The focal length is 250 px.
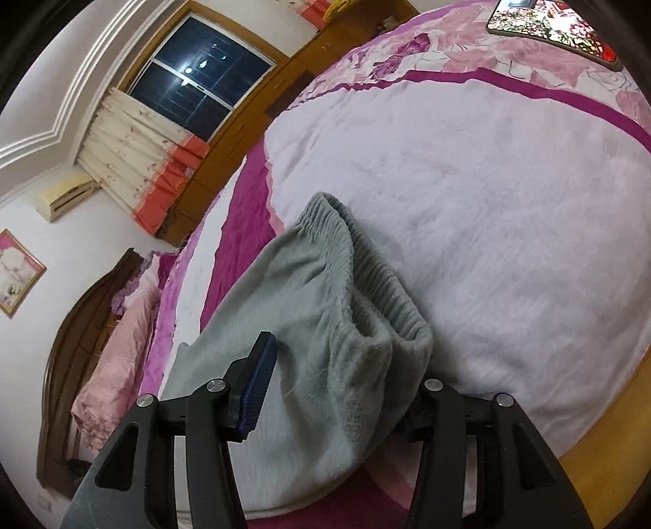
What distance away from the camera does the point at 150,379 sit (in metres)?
0.548

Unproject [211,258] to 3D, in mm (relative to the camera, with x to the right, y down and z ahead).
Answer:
(-234, -28, 479)

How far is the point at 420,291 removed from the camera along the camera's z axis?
94mm

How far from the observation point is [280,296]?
0.156m

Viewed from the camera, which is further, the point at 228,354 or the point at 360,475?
the point at 228,354

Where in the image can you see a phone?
(553,28)

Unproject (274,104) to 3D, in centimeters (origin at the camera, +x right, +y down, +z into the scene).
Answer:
(-47.3, -157.0, 192.5)

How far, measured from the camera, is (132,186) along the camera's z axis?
2.065 metres

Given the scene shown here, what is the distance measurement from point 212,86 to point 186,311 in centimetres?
289.2

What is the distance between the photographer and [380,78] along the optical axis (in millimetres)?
246

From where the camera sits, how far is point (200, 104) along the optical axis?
7.038ft

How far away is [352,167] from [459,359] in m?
0.156

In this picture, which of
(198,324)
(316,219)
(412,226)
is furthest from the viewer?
(198,324)

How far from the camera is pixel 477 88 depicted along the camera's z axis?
11.0 cm

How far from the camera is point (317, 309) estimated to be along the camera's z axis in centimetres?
12.1

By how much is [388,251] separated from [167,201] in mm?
2843

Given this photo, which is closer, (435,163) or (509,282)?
(509,282)

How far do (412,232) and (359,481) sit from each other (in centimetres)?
11.5

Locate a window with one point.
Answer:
(203, 77)
